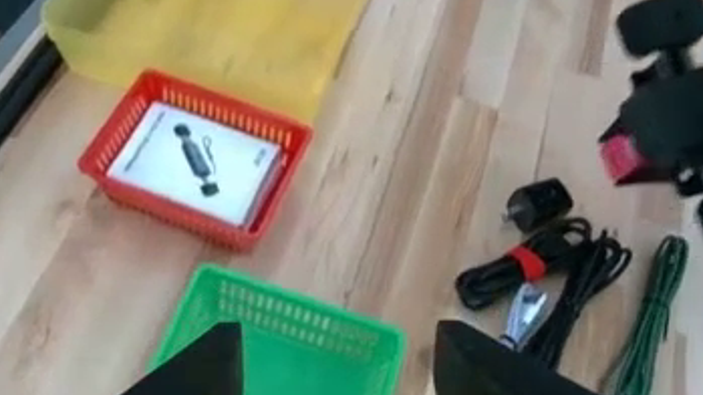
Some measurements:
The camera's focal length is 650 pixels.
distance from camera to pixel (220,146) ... 53.1 cm.
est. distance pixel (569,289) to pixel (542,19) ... 32.6 cm.
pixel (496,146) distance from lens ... 62.0 cm.
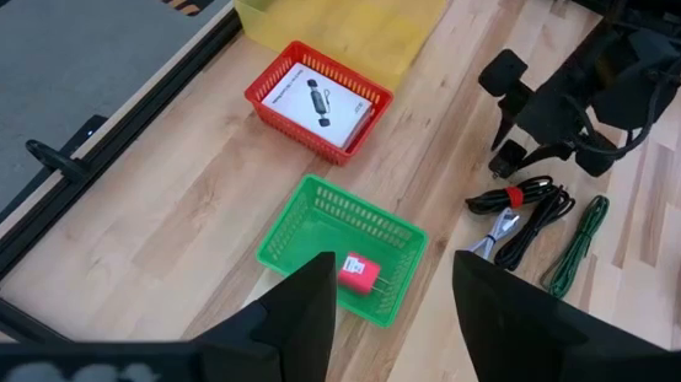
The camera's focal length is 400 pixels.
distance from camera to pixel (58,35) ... 154.7 cm.
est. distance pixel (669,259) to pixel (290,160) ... 52.7 cm.
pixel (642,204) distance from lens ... 54.2 cm.
